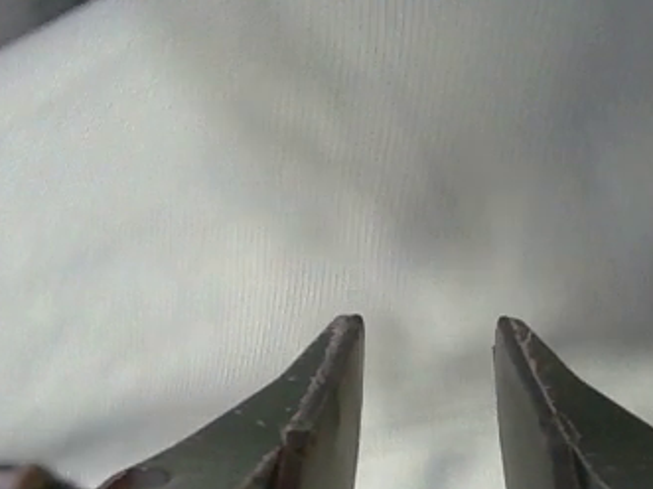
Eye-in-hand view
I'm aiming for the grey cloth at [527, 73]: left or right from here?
Right

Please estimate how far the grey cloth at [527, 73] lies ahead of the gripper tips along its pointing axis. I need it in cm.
3.9 cm

